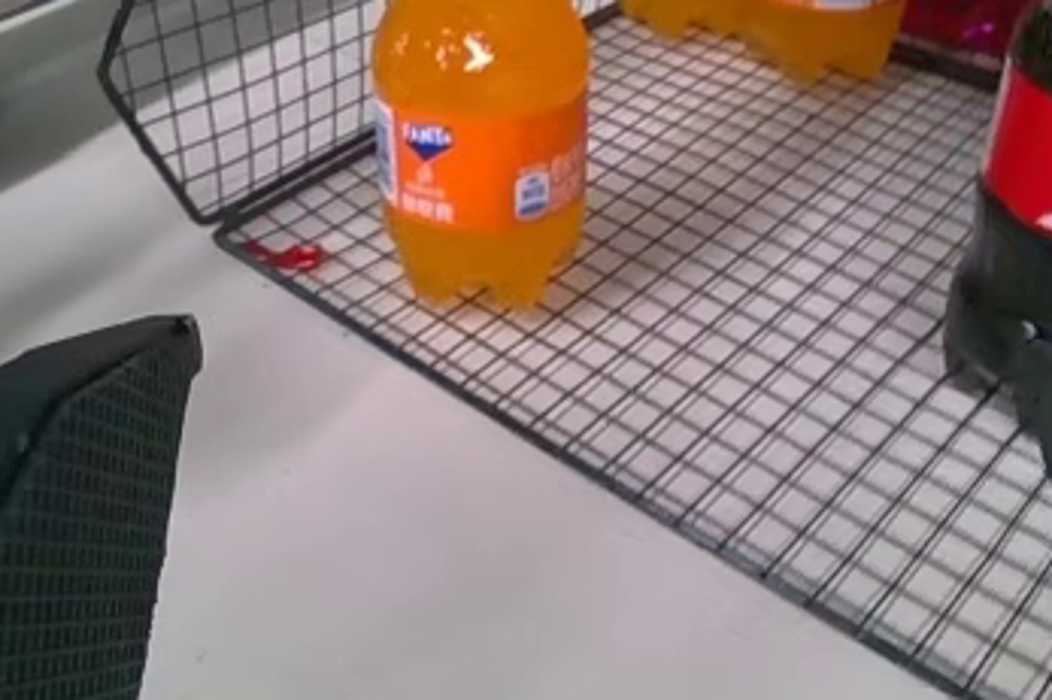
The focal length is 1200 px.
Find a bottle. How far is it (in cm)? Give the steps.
Pixel: (477, 25)
Edge pixels: (382, 14), (576, 10)
Apparent size = sqrt((576 - 382)**2 + (14 - 10)**2) = 194 px
Actual size ~ 5.3 cm
Distance from the camera = focal length * actual size / apparent size = 1200 * 5.3 / 194 = 32.8 cm
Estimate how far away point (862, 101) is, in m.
0.450
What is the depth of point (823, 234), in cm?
38.6
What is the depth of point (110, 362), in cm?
8.4
